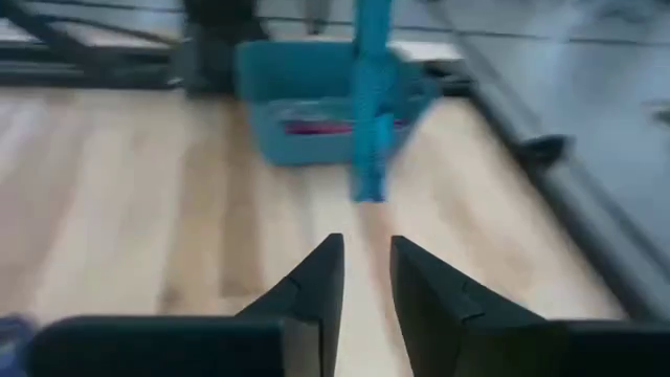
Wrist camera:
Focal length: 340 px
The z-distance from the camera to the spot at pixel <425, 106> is 36.7 cm.
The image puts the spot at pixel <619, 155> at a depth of 216.6 cm.
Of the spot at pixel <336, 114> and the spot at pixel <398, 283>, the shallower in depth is the spot at pixel <398, 283>.
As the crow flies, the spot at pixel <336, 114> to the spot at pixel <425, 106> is 12.2 cm.
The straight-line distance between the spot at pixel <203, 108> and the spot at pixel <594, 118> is 290.7 cm.
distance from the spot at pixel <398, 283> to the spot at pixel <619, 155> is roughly 275.9 cm
